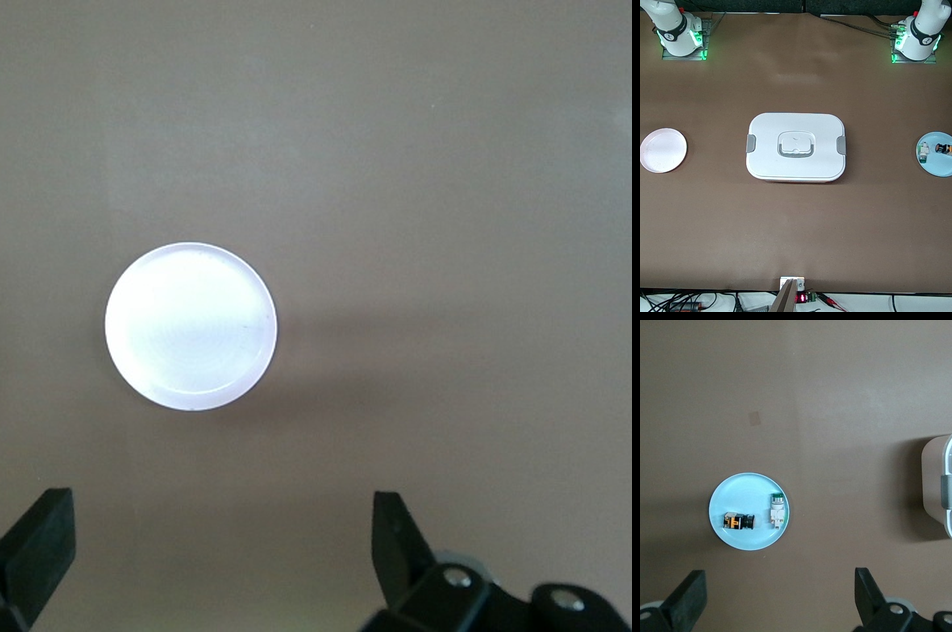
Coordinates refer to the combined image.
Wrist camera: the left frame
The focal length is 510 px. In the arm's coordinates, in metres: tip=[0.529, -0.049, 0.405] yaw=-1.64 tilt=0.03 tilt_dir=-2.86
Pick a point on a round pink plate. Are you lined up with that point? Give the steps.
Round pink plate: pixel (192, 325)
Where the gripper would land: (245, 319)
Gap right in the picture ≈ -0.059 m
Gap up in the picture ≈ -0.006 m
Picture right, in the arm's axes = (cos(yaw), sin(yaw)) = (cos(-1.64), sin(-1.64)) = (-0.069, -0.998)
Picture up, in the arm's axes = (-sin(yaw), cos(yaw)) = (0.998, -0.069)
Move = gap right * picture right + gap up * picture up = -0.059 * (-0.069, -0.998) + (-0.006) * (0.998, -0.069) = (-0.002, 0.059) m
Target = tip + move = (0.529, -0.049) + (-0.002, 0.059) = (0.527, 0.010) m
Length of the move = sqrt((-0.002)^2 + 0.059^2) = 0.059 m
Lined up (within 0.02 m)? 0.059 >= 0.02, so no
